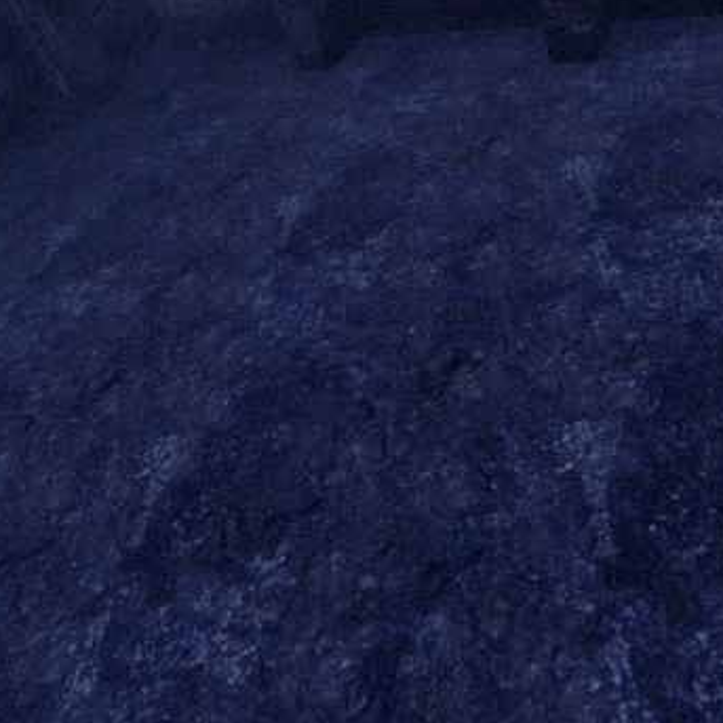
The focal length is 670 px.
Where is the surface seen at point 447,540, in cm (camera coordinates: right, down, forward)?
(58, 110, 449)

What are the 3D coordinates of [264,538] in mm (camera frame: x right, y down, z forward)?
(-623, 1159, 5010)

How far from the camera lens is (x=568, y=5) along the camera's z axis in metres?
7.43

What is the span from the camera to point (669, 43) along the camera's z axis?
7586mm

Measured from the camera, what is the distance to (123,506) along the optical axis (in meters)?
5.67

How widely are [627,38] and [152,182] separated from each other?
6.71 m

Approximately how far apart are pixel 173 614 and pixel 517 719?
2.32 m

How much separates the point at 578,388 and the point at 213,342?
347 centimetres

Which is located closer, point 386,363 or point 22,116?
point 386,363

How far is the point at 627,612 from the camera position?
3828mm

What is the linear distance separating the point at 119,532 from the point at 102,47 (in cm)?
1119

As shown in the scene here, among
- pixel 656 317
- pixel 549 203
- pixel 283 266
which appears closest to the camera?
pixel 656 317

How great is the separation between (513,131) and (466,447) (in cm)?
424

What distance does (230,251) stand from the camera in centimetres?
761

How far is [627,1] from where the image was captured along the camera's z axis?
8.10m

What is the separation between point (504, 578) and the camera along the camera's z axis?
13.8ft

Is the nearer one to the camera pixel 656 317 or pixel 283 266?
pixel 656 317

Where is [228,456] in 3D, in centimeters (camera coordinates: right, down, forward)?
(-99, 68, 563)

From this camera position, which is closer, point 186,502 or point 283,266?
point 186,502

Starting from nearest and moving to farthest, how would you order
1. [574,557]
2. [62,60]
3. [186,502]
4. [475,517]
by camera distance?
1. [574,557]
2. [475,517]
3. [186,502]
4. [62,60]

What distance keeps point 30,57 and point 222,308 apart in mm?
8541

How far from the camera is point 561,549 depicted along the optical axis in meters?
4.18

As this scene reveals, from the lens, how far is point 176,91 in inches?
459
